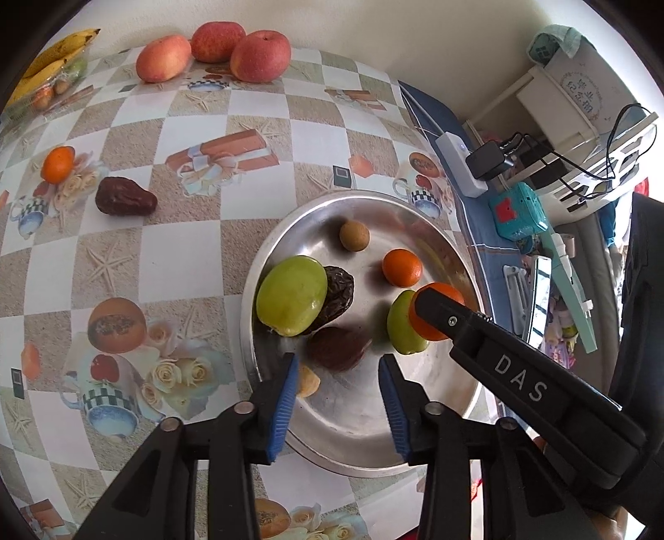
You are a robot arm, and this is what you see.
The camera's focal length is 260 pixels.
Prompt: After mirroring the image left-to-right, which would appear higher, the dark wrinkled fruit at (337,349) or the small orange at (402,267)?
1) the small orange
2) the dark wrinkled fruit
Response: 1

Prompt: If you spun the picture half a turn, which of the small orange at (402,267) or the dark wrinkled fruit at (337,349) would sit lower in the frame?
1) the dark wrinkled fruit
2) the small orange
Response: 2

